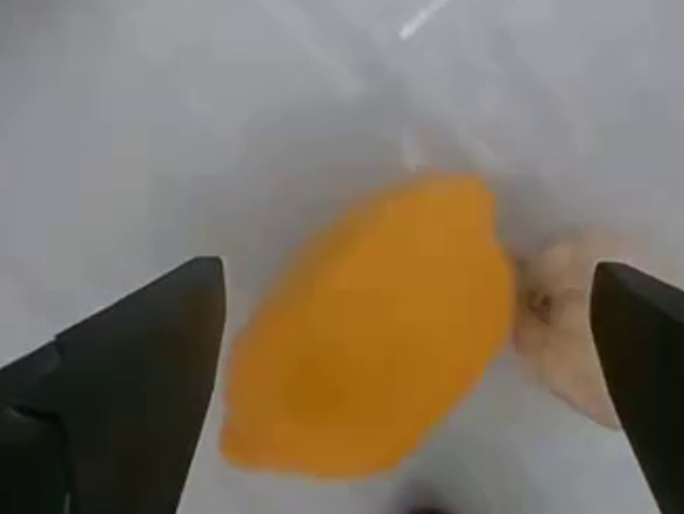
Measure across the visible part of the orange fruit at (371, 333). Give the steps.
Real size ≈ 7.3 cm
Opposite edges: (240, 465), (494, 211)
Size in pixels = √((494 - 240)² + (465 - 211)²) = 359 px
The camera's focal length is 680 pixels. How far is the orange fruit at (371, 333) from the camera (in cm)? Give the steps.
Depth = focal length × real size / size in pixels = 680 × 7.3 / 359 = 13.8 cm
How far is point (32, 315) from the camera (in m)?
0.176
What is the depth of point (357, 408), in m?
0.129
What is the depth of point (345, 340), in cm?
12.9
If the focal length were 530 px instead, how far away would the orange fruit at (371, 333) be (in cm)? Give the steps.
Depth = focal length × real size / size in pixels = 530 × 7.3 / 359 = 10.8 cm
